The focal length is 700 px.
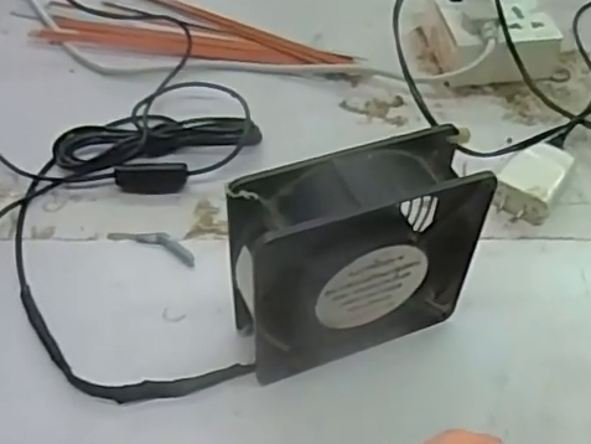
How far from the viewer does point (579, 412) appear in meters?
0.364

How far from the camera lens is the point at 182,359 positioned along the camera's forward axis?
379mm

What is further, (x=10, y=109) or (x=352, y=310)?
(x=10, y=109)

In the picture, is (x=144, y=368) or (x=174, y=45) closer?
(x=144, y=368)

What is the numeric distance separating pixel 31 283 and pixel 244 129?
0.551 ft

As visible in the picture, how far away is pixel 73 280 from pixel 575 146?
35.8 cm

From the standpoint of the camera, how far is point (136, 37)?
575 millimetres

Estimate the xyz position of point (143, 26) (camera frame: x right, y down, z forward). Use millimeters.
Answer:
(-128, -164, 591)

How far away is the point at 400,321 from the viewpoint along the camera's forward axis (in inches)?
15.01

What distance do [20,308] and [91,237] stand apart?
61mm

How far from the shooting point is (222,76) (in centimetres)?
53.6

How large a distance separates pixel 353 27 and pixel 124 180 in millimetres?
247

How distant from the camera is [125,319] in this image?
0.395 m

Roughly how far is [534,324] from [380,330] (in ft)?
0.309

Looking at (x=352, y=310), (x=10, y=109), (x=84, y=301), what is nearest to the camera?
(x=352, y=310)

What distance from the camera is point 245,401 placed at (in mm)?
363

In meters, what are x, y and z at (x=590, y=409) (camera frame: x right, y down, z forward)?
(0.157, 0.100, 0.365)

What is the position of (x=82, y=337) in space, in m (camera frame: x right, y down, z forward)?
(-0.116, 0.063, 0.384)

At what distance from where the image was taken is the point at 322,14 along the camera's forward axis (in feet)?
2.010

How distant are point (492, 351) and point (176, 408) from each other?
0.175 m

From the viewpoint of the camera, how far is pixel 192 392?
1.196 ft

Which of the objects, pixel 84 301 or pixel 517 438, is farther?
pixel 84 301

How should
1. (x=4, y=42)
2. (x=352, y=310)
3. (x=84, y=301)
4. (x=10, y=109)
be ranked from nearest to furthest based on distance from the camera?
1. (x=352, y=310)
2. (x=84, y=301)
3. (x=10, y=109)
4. (x=4, y=42)
